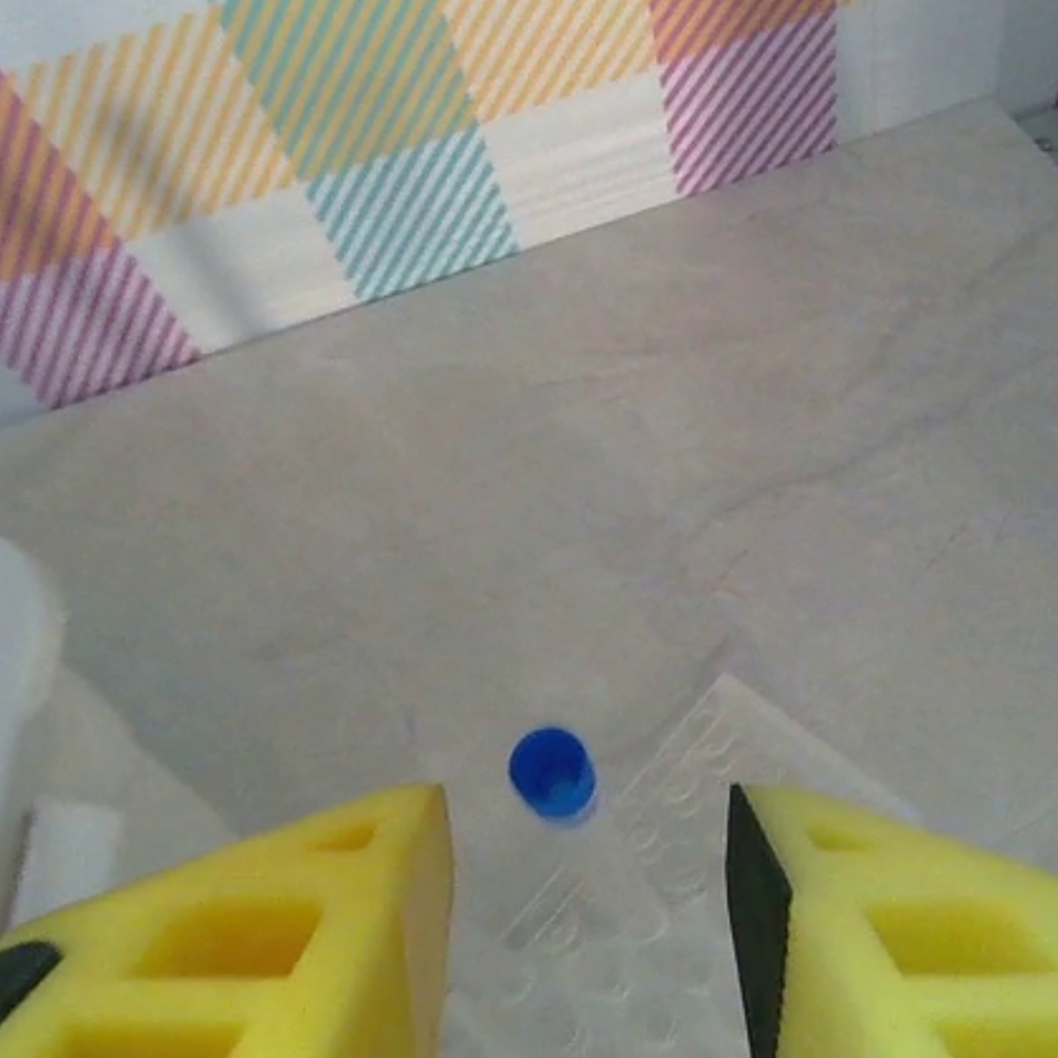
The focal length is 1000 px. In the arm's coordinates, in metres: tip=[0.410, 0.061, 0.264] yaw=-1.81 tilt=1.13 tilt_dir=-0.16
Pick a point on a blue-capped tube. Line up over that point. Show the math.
Blue-capped tube: pixel (549, 771)
Going straight down, the gripper lands: below the picture
Error right in the picture ~ -0.024 m
Error up in the picture ~ 0.043 m
Picture right, in the arm's axes = (cos(yaw), sin(yaw)) = (cos(-1.81), sin(-1.81)) = (-0.237, -0.972)
Picture up, in the arm's axes = (-sin(yaw), cos(yaw)) = (0.972, -0.237)
Move = error right * picture right + error up * picture up = -0.024 * (-0.237, -0.972) + 0.043 * (0.972, -0.237) = (0.047, 0.013) m
New position = tip + move = (0.410, 0.061) + (0.047, 0.013) = (0.457, 0.074) m
Length of the move = sqrt(0.047**2 + 0.013**2) = 0.049 m
Lined up before moving (within 0.02 m)? 0.049 >= 0.02, so no
